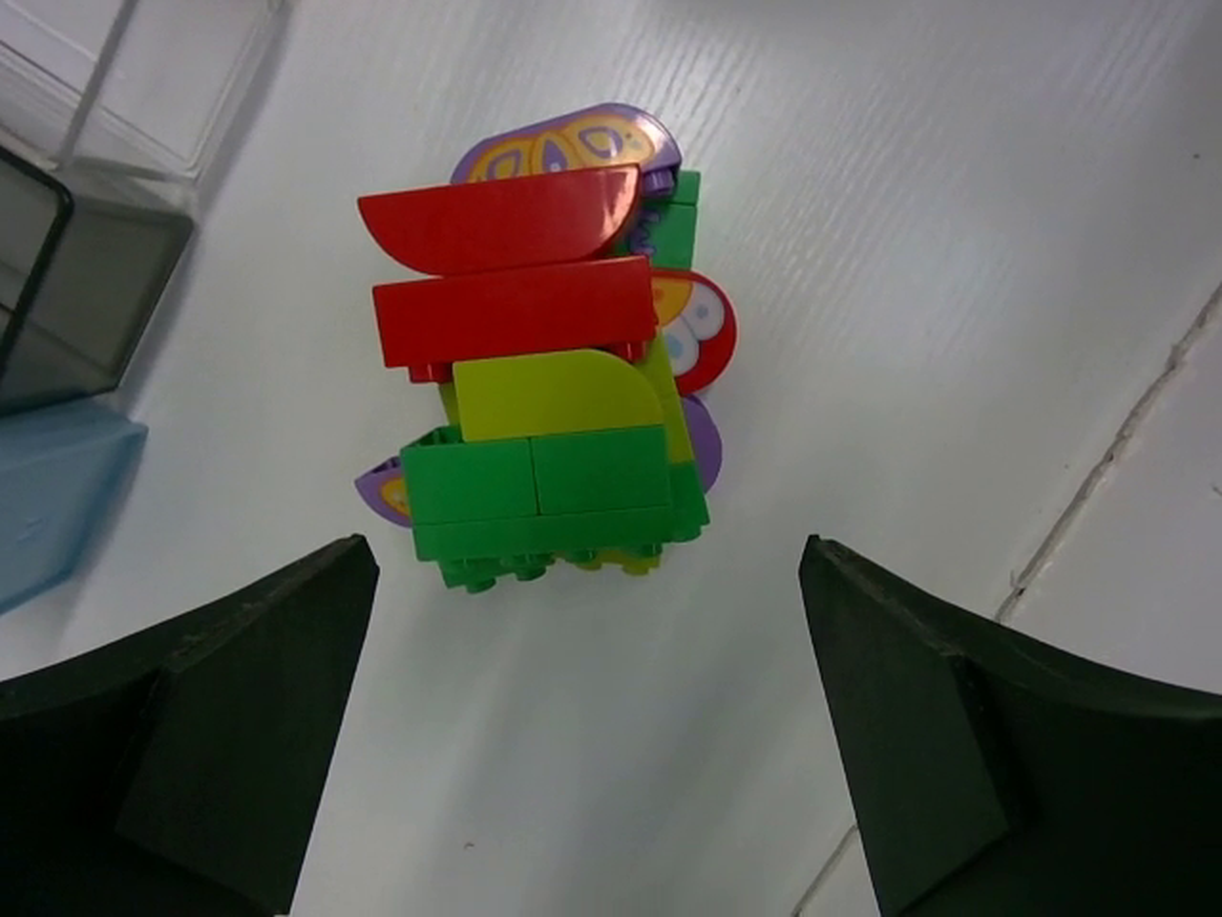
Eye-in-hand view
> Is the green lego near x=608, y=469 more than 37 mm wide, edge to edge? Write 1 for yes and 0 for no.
0
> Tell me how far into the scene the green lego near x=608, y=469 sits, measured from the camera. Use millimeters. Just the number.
175
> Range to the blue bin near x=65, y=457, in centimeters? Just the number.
23.8
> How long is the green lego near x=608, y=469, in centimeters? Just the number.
3.1
